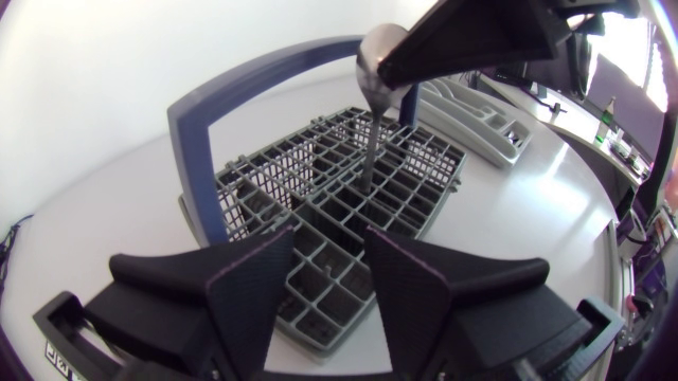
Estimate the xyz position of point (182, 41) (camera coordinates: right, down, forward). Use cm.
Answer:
(-31.6, -28.3, 39.2)

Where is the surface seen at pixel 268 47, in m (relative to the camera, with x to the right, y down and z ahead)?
(-0.156, -0.323, 0.545)

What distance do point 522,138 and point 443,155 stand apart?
515 mm

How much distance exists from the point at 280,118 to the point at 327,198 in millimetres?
391

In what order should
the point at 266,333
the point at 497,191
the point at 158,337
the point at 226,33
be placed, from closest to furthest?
the point at 158,337 → the point at 266,333 → the point at 497,191 → the point at 226,33

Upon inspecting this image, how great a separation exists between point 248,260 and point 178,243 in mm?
260

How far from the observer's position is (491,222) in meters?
0.289

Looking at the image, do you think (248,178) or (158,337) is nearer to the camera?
(158,337)

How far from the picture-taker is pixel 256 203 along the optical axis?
0.544ft

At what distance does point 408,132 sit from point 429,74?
0.488ft

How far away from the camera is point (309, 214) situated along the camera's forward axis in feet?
0.513

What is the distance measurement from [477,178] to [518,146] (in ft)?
0.722

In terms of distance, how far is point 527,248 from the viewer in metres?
0.247

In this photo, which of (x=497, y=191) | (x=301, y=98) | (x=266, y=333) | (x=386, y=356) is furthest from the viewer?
(x=301, y=98)

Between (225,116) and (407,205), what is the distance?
0.491m

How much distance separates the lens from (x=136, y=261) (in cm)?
3.9

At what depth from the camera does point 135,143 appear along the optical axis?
41.7 centimetres

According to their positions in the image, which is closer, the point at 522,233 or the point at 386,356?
the point at 386,356

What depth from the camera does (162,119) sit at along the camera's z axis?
0.445 m

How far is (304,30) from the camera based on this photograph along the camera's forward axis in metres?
0.585

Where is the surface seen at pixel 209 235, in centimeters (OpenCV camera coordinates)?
(-6.0, 3.1, 10.6)

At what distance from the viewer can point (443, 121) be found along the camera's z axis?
0.461 m

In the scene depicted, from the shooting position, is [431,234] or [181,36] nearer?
[431,234]
